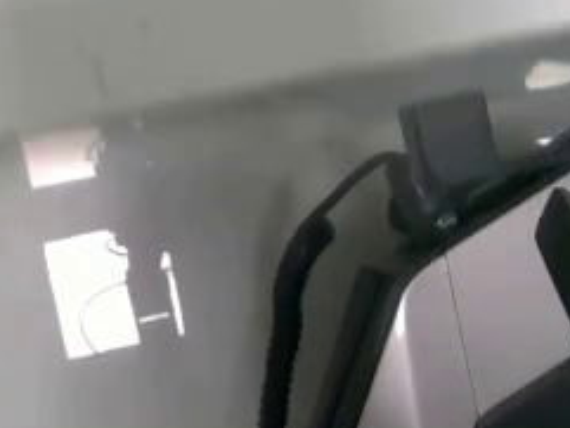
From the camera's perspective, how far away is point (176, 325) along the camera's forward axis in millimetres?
724

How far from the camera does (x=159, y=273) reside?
72.2 centimetres

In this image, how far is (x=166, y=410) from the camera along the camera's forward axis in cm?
72.6

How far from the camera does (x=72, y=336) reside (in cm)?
71.1

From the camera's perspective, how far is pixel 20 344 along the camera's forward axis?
0.71m

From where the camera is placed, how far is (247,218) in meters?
0.74

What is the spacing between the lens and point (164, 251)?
72.6 cm

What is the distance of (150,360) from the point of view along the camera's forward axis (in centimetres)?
72.1
